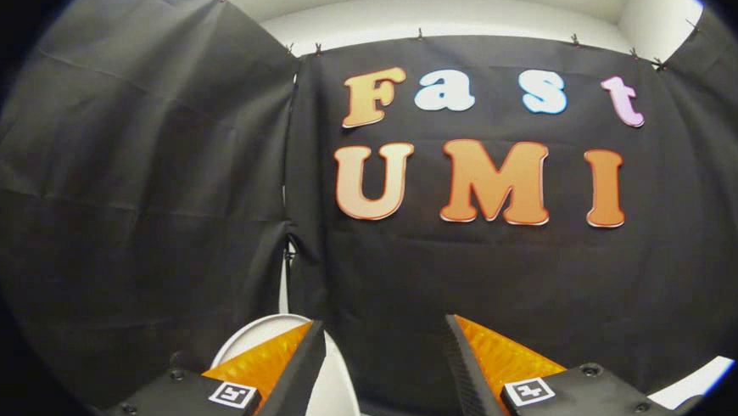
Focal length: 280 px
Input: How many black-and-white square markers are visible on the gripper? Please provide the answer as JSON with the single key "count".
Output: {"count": 2}
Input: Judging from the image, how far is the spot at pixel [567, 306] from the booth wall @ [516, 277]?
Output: 9.2 in.
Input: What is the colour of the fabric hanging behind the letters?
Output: The fabric hanging behind the letters is black.
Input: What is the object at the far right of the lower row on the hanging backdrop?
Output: A decorative letter "I"
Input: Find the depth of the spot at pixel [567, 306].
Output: 27.5 in.
